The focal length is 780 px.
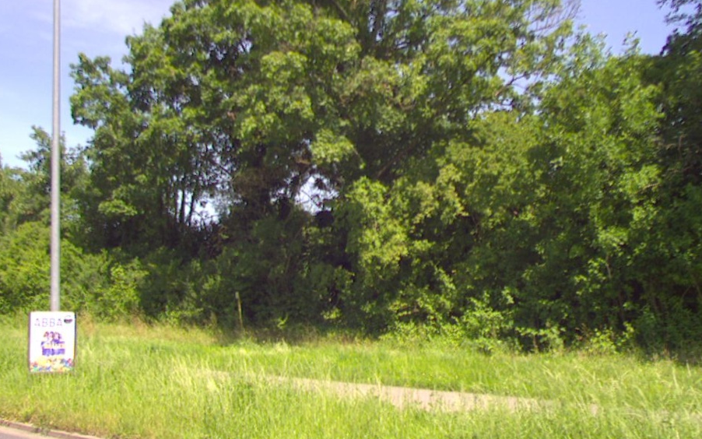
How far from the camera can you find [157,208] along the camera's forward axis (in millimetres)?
35209

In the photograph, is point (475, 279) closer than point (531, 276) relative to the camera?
No

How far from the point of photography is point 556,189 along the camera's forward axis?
20.7m

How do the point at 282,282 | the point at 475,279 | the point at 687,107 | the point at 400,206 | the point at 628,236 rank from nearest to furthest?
the point at 628,236 < the point at 687,107 < the point at 475,279 < the point at 400,206 < the point at 282,282

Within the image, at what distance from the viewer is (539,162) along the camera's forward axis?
1919cm

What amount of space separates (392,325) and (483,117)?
6163 mm

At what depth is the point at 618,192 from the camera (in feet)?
58.5

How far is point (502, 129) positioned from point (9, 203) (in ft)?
124

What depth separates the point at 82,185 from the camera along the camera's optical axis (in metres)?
40.9

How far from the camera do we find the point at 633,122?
19.1 metres

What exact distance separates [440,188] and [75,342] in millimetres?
11766

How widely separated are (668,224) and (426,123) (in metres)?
8.57

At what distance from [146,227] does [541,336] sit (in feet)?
87.3

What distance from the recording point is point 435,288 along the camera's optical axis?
22478 millimetres

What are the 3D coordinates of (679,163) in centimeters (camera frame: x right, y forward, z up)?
(704, 1733, 115)

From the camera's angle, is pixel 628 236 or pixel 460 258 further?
pixel 460 258

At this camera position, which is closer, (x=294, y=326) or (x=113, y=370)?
(x=113, y=370)

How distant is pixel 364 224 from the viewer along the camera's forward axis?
22.8m

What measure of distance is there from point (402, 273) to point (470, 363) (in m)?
8.53

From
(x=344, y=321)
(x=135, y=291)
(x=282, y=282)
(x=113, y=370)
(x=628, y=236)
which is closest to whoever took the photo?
(x=113, y=370)

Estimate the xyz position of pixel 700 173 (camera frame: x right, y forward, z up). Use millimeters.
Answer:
(7752, 17932, 972)

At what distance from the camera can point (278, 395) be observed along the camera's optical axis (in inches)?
339

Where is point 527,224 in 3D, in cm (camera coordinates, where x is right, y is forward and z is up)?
(435, 1965, -16)
